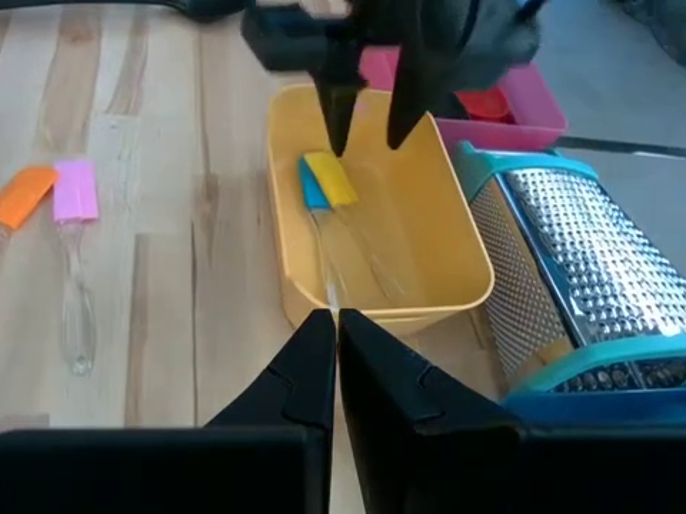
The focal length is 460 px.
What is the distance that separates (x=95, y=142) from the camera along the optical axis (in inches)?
15.17

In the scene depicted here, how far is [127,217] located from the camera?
358mm

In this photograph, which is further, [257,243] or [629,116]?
[629,116]

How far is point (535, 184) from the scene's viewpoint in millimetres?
388

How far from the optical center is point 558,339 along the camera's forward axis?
308 millimetres

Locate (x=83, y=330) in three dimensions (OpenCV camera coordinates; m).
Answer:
(-0.178, 0.050, 0.304)

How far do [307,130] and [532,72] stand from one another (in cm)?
28.3

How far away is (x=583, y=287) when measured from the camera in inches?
12.64

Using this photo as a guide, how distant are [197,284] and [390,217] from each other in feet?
0.604

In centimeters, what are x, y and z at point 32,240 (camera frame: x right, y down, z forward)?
(-23.0, -1.2, 32.4)

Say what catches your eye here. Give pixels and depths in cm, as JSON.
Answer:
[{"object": "ribbed grater", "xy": [588, 271], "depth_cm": 32.9}]

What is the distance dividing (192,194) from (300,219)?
0.312 ft

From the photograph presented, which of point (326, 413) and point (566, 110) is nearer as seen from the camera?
point (326, 413)

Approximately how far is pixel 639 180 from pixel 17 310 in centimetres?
241.5

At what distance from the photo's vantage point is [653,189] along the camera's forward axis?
84.14 inches

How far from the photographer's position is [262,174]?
0.421 meters

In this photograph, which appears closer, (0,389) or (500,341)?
(0,389)

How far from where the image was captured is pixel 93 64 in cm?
43.0
